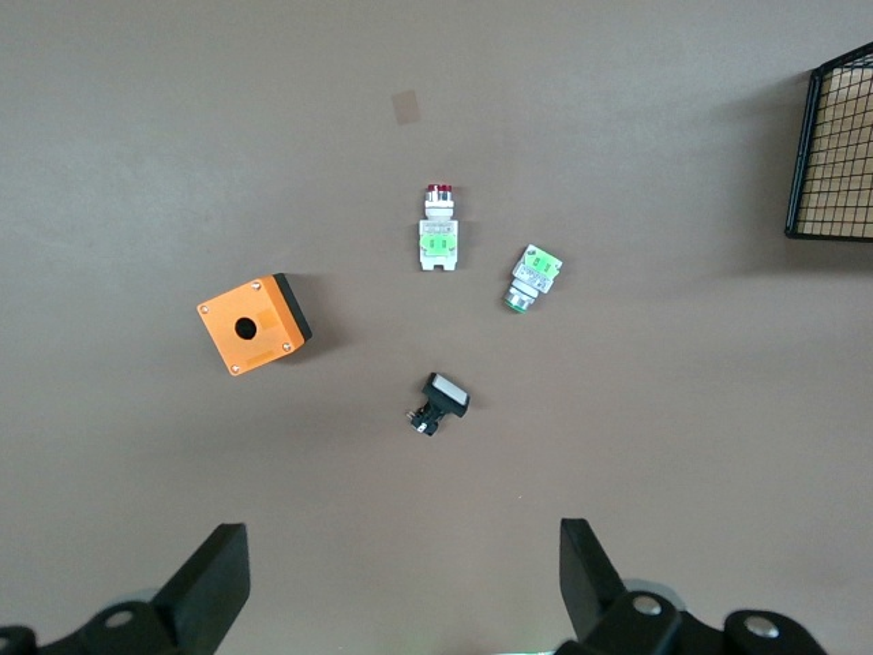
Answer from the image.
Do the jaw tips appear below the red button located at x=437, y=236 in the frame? yes
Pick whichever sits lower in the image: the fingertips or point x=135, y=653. point x=135, y=653
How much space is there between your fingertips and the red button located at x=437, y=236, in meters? 0.383 meters
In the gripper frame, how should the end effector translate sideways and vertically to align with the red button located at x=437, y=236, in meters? 0.006 meters to the right, 0.125 meters up
